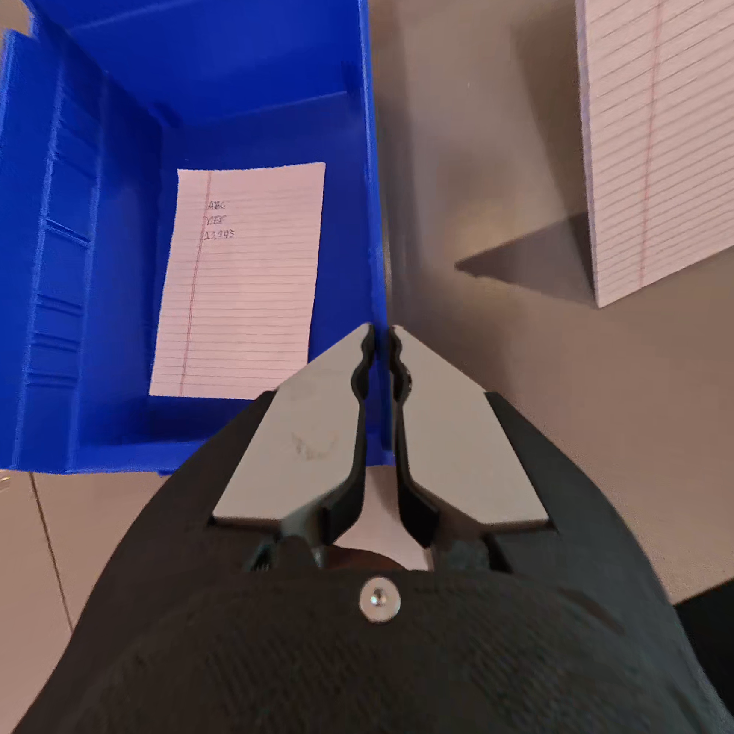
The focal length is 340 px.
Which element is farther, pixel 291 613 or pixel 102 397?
pixel 102 397

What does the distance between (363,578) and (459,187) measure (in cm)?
25.8

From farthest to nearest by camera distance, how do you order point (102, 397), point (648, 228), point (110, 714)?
point (102, 397) > point (648, 228) > point (110, 714)

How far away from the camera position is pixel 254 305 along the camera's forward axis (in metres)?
0.258

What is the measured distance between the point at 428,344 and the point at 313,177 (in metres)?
0.157

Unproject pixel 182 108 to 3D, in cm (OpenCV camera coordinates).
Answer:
(-14.9, -21.1, 28.4)

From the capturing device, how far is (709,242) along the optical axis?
0.628 ft

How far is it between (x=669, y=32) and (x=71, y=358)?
0.337 meters

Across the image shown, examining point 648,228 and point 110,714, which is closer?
point 110,714

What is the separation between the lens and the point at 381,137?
0.856ft

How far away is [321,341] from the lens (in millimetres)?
246

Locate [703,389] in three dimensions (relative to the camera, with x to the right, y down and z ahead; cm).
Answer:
(19.9, 1.3, 19.4)

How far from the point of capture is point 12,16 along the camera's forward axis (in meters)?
0.369

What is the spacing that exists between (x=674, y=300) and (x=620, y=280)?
39 mm

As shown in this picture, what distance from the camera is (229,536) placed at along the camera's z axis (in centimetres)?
6.4

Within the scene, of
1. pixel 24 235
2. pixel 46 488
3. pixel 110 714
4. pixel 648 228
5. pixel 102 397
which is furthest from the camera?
pixel 46 488

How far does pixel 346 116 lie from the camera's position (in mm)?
266

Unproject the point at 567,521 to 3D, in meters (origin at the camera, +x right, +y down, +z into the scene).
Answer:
(0.037, 0.029, 0.063)

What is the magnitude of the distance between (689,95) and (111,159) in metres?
0.344

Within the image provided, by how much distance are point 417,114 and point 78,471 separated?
0.330 m

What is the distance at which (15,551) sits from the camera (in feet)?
0.921

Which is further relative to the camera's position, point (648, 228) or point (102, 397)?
point (102, 397)

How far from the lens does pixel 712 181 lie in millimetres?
165
